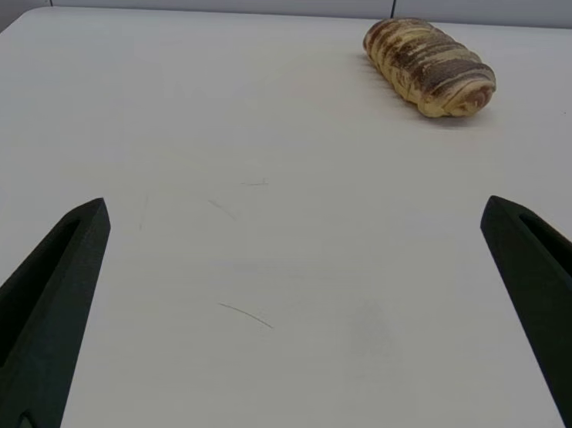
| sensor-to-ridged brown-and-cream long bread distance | 39.3 centimetres |
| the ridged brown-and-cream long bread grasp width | 6.5 centimetres |
